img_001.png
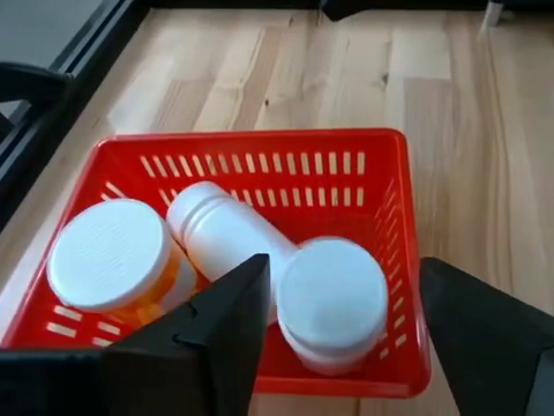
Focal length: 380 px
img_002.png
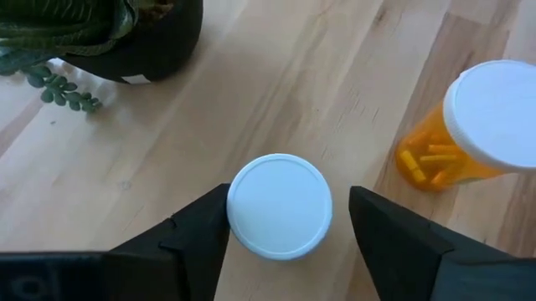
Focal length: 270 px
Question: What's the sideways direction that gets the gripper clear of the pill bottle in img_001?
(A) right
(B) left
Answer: (A) right

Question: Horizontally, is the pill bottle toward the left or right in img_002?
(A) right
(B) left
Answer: (A) right

